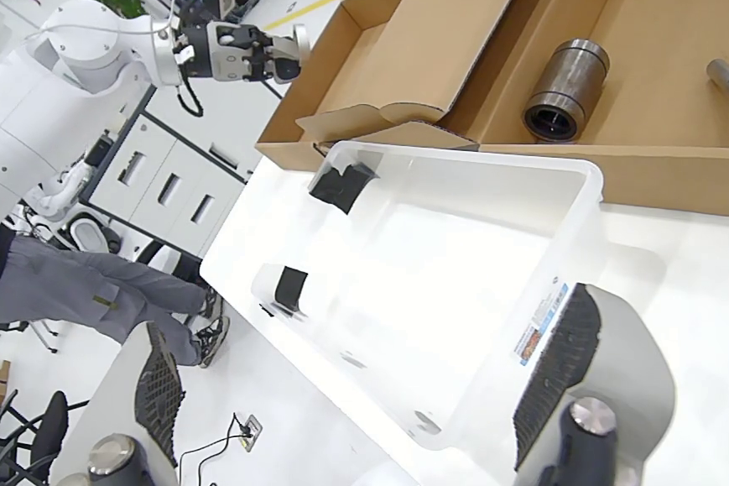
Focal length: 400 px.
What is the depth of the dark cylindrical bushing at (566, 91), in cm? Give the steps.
True size ≈ 5.5 cm
Opposite edges: (540, 78), (596, 106)
Size in pixels = √((596 − 540)² + (106 − 78)²) = 63 px
Depth = focal length × true size ÷ size in pixels = 400 × 5.5 ÷ 63 = 34.9 cm
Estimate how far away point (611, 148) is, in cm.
26.0
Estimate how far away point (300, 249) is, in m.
0.60
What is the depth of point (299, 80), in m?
0.71
